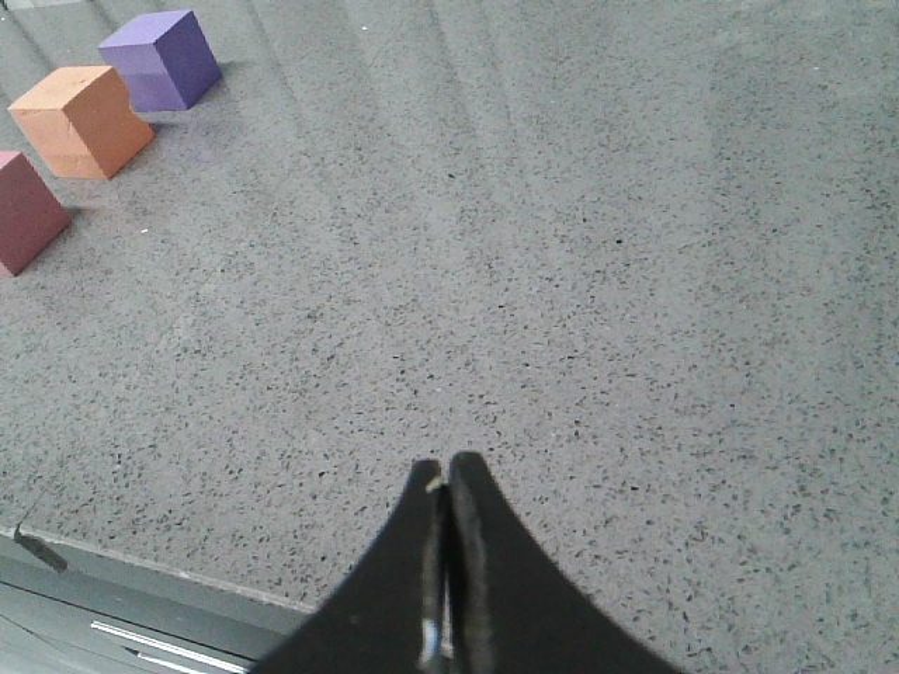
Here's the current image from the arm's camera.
1. Which of the purple cube at pixel <160, 52> or the pink cube at pixel <33, 216> survives longer if the picture is cropped downward from its top?
(1) the pink cube
(2) the purple cube
1
2. When a scanner sweeps this picture from top to bottom, does it reach the pink cube at pixel <33, 216> later than the purple cube at pixel <160, 52>?
(1) no
(2) yes
2
3. Taking x to grow rightward, would the offset dx = x_object - x_centre for the orange cube at pixel <76, 118> be negative or positive?
(1) negative
(2) positive
1
